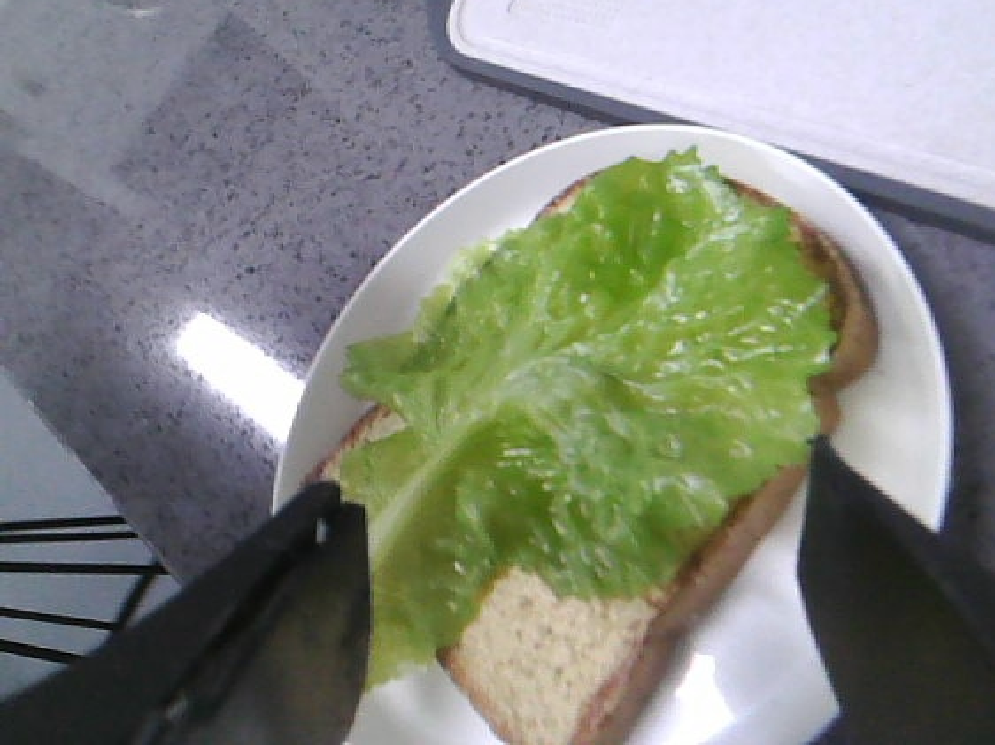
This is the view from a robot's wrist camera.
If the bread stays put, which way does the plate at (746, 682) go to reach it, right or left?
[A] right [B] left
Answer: [B] left
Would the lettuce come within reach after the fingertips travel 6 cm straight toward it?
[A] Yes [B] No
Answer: [B] No
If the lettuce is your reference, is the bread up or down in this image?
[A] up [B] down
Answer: [B] down
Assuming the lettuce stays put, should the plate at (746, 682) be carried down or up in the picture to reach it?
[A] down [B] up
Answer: [B] up
